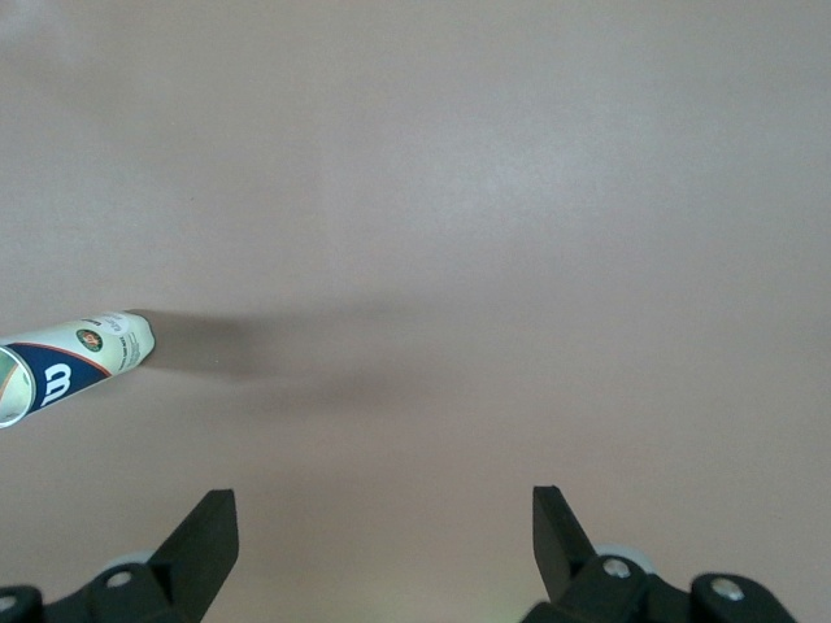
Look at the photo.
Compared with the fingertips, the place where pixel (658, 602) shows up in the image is lower.
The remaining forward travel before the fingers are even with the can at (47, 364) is 28.8 cm.
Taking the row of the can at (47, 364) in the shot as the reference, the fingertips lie below it.
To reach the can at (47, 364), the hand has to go left.
